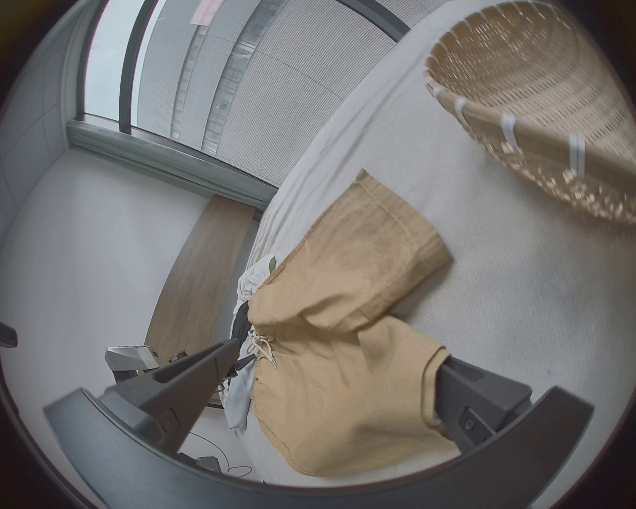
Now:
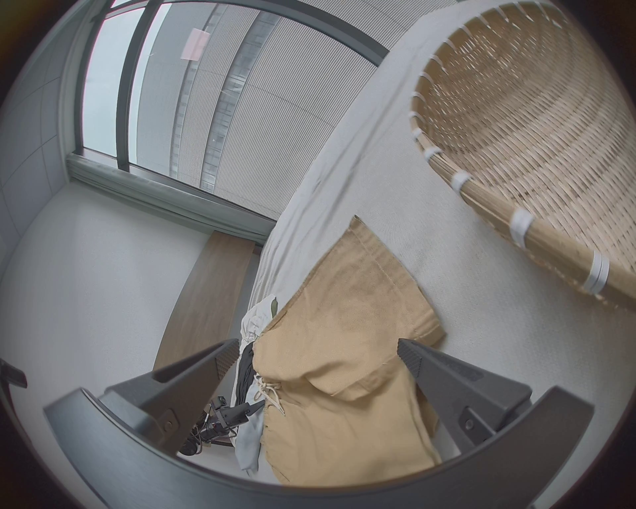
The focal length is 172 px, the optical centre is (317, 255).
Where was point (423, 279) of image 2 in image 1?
[427, 214]
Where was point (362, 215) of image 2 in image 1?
[370, 168]
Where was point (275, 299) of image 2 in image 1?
[274, 258]
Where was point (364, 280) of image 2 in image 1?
[368, 222]
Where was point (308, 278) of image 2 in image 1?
[310, 231]
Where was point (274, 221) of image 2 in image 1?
[277, 187]
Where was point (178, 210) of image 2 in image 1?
[179, 173]
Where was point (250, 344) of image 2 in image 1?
[246, 302]
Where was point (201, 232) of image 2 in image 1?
[201, 196]
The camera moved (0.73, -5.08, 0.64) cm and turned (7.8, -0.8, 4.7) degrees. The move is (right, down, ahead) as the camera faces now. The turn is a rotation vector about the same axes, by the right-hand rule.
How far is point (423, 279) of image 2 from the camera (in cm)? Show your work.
Match in image 1: (427, 214)
Lens distortion: too large to triangulate
Depth: about 14.6 cm
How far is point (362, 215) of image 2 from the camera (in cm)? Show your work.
Match in image 1: (370, 168)
Lens distortion: too large to triangulate
Depth: about 27.8 cm
